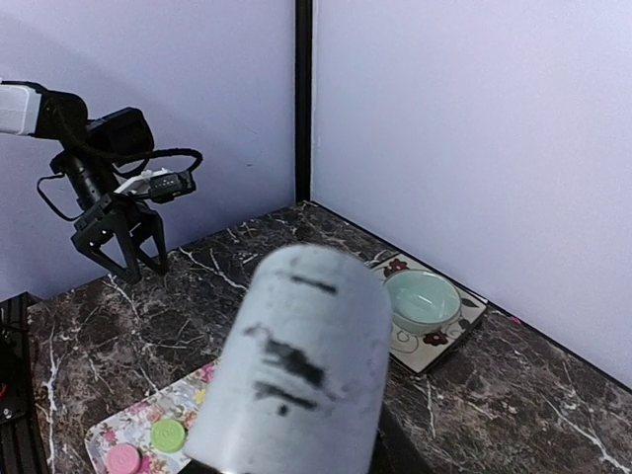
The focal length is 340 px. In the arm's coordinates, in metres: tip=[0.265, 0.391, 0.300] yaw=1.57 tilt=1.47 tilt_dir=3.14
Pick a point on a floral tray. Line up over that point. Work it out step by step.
Floral tray: pixel (176, 402)
Where the gripper would land: (308, 409)
Gap right in the picture ≈ -0.158 m
Gap up in the picture ≈ 0.159 m
Picture right, in the arm's axes = (cos(yaw), sin(yaw)) = (cos(1.57), sin(1.57)) = (0.001, 1.000)
Picture up, in the arm's axes = (-sin(yaw), cos(yaw)) = (-1.000, 0.001)
Move = gap right · picture right + gap up · picture up = -0.158 · (0.001, 1.000) + 0.159 · (-1.000, 0.001) = (-0.159, -0.158) m
Target = tip + move = (0.265, 0.391) + (-0.159, -0.158) = (0.106, 0.233) m
Length of the move = √((-0.159)² + (-0.158)²) = 0.224 m
Lined up to begin with (within 0.02 m)? 0.224 ≥ 0.02, so no
